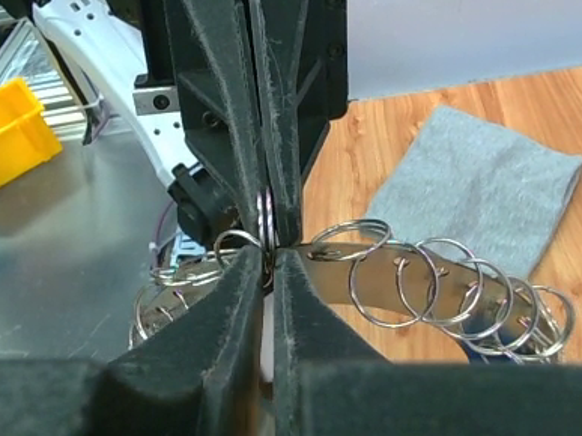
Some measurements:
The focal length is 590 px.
If you read the photo like a line of Hebrew text, does the grey cloth at [481, 182] come before or after the middle?

Before

Suppose the grey cloth at [481, 182] gets flicked horizontally so it crosses the whole picture before leaving. Does it go left or right?

Left

